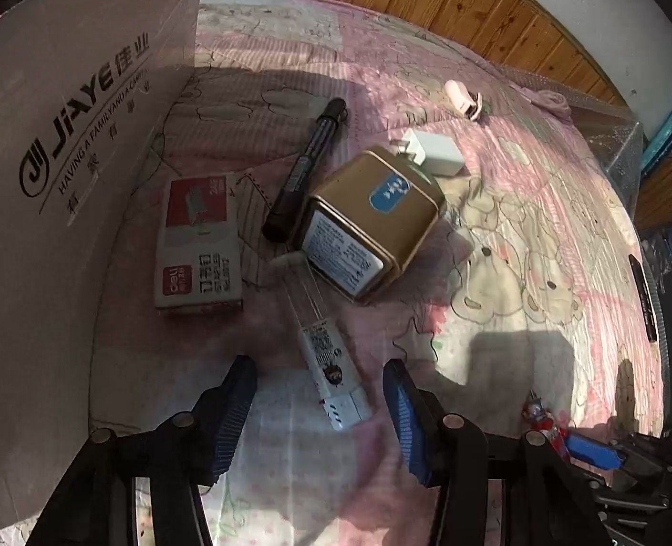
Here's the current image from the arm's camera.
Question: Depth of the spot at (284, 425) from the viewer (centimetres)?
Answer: 10.9

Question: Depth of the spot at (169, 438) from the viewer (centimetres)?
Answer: 6.1

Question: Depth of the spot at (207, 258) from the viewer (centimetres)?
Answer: 11.5

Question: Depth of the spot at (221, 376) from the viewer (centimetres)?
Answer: 11.1

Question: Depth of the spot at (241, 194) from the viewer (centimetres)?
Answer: 15.2

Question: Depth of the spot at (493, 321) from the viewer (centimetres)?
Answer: 16.5

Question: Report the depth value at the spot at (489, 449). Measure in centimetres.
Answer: 6.4

